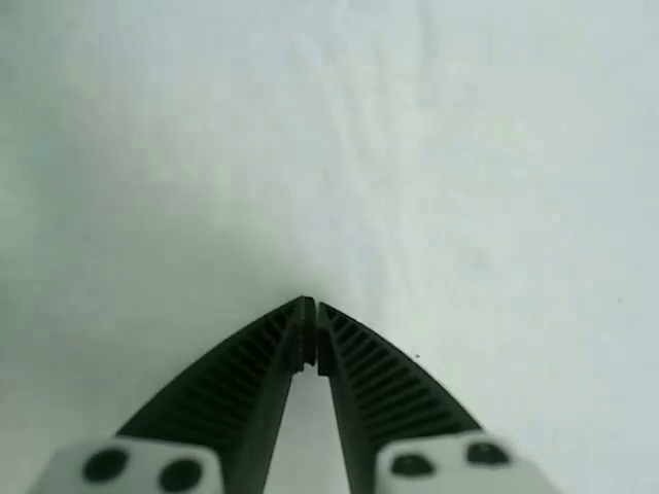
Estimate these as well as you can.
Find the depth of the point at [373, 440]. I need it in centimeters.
8.3 cm
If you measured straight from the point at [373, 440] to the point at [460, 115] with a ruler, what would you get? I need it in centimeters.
8.0 cm
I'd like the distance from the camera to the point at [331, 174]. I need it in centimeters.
11.9 cm
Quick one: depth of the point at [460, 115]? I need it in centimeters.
11.7 cm
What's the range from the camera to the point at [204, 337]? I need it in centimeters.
12.6 cm
